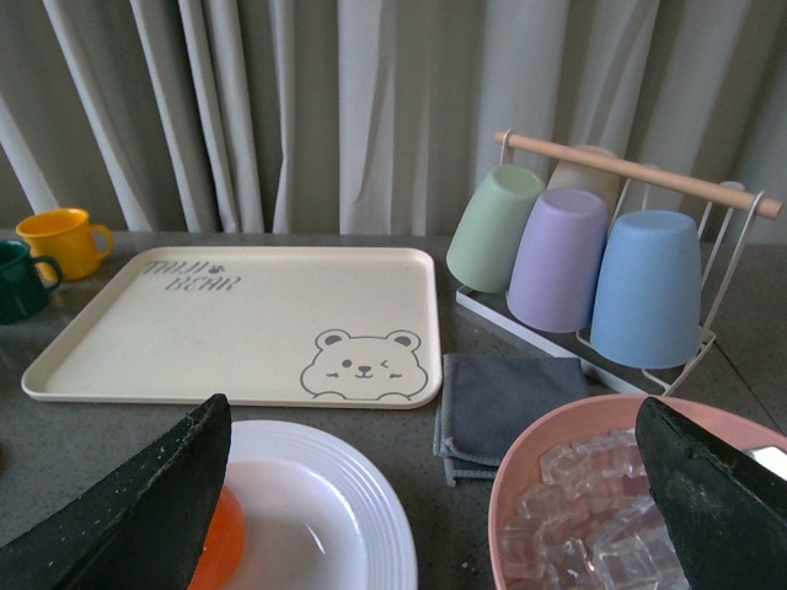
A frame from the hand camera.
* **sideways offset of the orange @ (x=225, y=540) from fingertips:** 10.2cm to the left
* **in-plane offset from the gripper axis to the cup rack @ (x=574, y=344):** 16.1cm to the right; 19.5cm down
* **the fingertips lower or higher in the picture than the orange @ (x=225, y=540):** higher
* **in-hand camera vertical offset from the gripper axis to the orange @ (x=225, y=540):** 18.2cm down
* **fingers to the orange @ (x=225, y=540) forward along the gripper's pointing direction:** 9.2cm
